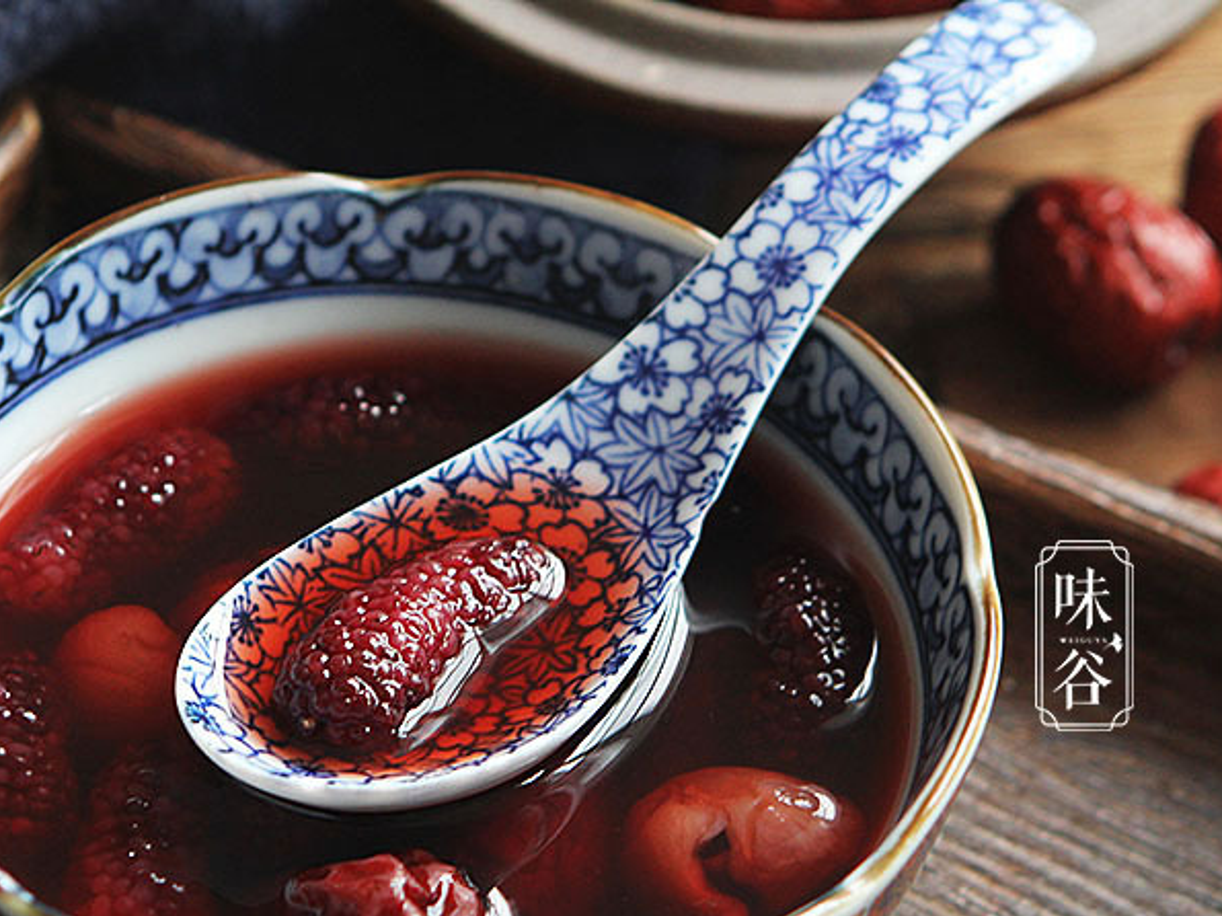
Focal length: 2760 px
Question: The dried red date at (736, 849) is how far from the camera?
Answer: 0.305 m

